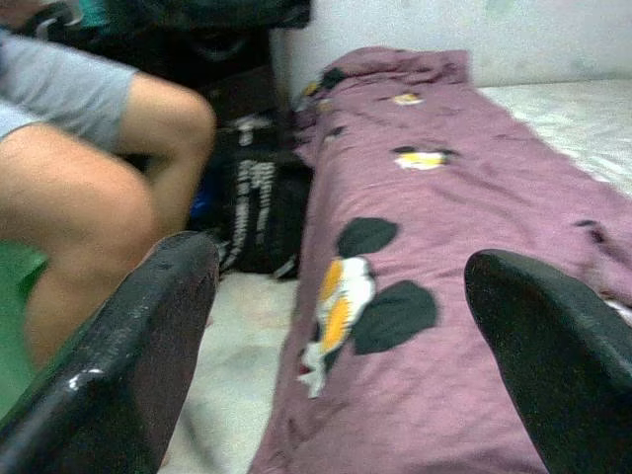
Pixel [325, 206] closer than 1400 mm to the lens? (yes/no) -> Yes
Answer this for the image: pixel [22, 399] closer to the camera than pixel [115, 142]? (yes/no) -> Yes
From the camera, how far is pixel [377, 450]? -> 301 mm
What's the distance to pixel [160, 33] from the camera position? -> 968 mm
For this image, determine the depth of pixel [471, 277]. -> 102 mm
